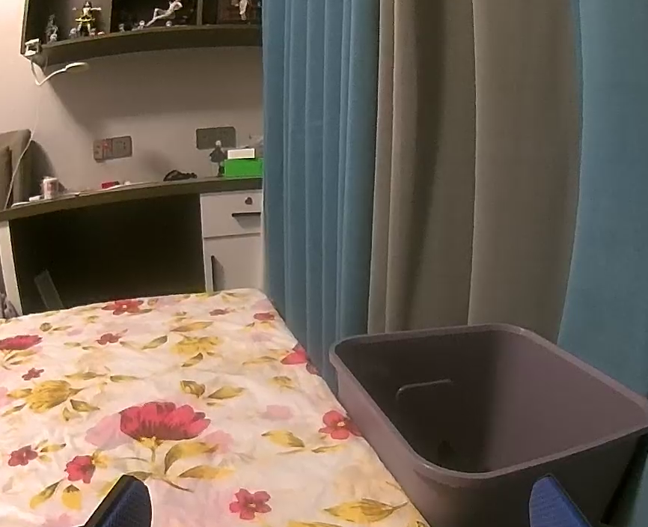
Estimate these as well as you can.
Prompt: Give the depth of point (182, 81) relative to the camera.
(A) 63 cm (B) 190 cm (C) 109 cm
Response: B

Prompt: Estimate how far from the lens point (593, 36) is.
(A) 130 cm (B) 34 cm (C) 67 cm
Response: B

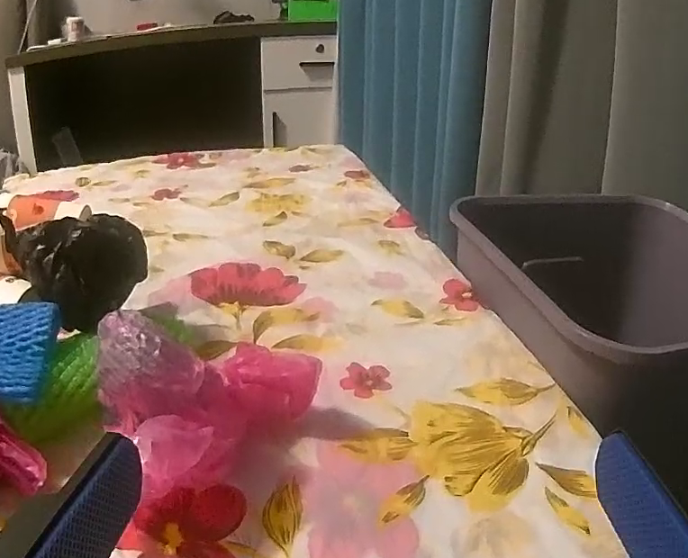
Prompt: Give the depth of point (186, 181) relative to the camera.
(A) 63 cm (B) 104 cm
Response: A

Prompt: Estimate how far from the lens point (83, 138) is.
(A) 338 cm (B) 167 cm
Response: B

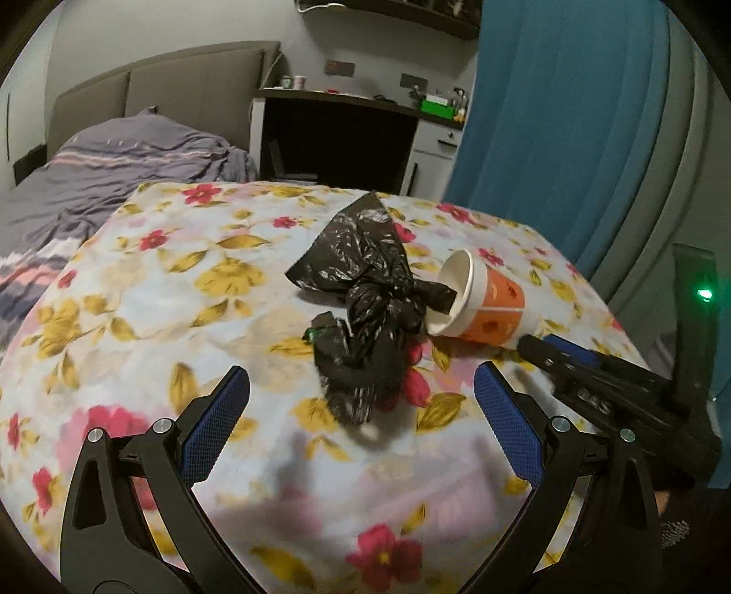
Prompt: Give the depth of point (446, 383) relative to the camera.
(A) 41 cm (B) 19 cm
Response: B

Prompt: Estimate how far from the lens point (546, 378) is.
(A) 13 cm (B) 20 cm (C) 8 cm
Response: B

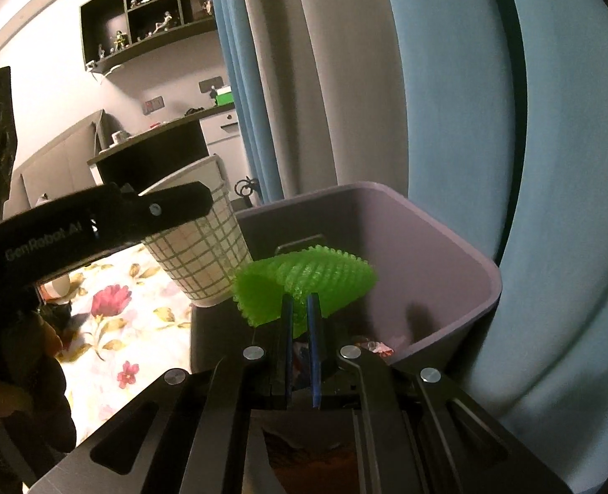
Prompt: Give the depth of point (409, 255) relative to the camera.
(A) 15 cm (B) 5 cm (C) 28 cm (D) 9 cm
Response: C

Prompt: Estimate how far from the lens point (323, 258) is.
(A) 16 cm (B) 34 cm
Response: A

